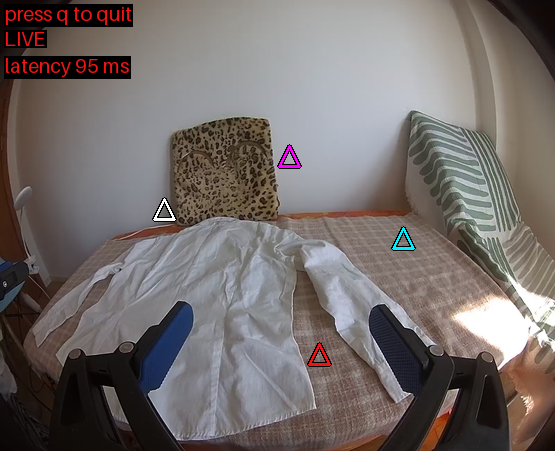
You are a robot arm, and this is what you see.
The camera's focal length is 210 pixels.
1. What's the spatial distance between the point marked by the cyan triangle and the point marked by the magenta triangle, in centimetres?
Just about 42.5 cm.
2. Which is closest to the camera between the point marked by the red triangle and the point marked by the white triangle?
Should be the point marked by the red triangle.
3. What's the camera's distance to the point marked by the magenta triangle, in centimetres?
Close to 65.0 cm.
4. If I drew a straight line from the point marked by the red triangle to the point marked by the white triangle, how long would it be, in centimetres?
Approximately 70.6 cm.
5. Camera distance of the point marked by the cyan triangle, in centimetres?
It's roughly 46.4 cm from the lens.
